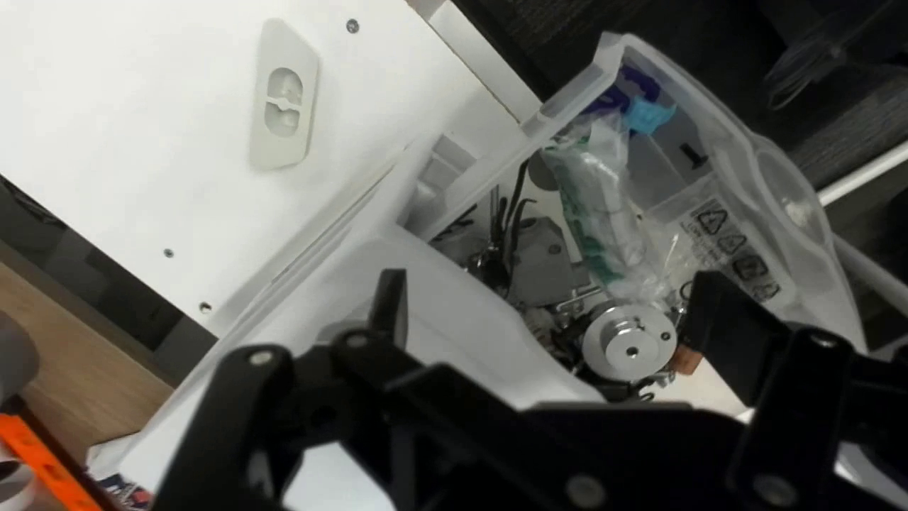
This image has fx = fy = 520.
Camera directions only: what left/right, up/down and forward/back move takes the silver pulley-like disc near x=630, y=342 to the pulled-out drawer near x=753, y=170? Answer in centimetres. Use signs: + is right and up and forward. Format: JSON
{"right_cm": 2.0, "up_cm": 6.8, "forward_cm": -6.4}
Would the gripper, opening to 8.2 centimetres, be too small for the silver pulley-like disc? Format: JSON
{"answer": false}
